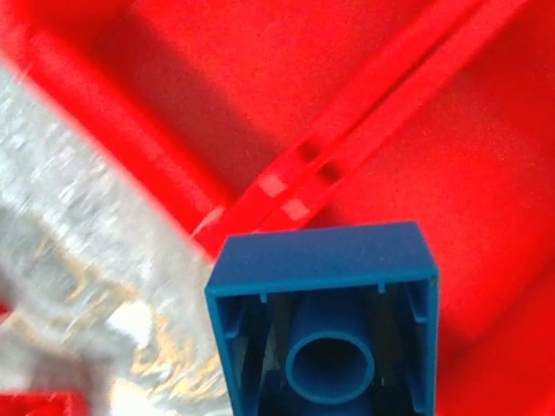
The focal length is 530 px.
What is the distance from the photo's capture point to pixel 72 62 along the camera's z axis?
20.7cm

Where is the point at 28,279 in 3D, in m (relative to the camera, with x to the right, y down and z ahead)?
(-0.114, 0.033, 0.252)

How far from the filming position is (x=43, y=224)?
0.824 feet

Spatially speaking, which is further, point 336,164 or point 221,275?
point 336,164

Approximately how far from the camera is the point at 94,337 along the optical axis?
251 mm

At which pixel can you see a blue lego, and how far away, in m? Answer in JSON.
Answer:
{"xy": [325, 374], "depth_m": 0.084}

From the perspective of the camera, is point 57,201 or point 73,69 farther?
point 57,201

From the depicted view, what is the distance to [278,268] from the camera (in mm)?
78

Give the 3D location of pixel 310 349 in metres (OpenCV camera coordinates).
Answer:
(0.006, 0.025, 0.090)

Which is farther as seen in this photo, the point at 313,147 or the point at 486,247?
the point at 486,247

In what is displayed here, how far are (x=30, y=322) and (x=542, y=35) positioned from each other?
26.4 centimetres

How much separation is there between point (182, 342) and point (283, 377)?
161 mm

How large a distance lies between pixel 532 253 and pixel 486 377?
0.223ft

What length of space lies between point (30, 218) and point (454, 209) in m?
0.195

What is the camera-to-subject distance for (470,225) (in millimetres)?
239

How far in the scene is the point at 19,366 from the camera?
0.828ft

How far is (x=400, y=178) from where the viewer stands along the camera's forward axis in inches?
9.46

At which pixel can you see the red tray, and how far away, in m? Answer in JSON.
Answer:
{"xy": [305, 179], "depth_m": 0.168}

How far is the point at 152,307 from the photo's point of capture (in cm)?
24.9
